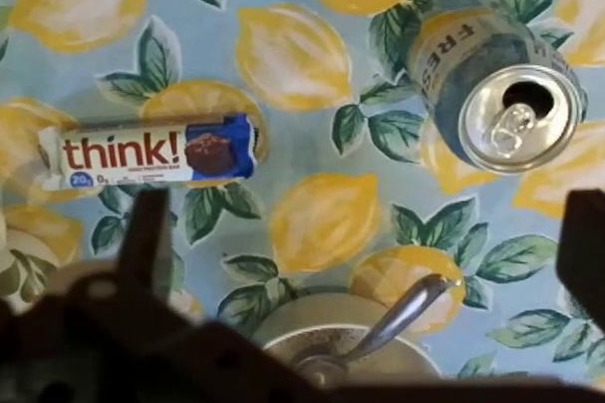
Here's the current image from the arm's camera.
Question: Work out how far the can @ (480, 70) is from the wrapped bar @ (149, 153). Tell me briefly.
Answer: roughly 8.3 in

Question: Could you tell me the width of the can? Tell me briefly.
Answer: Close to 2.4 in.

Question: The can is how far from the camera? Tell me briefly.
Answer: It's roughly 12.7 in from the lens.

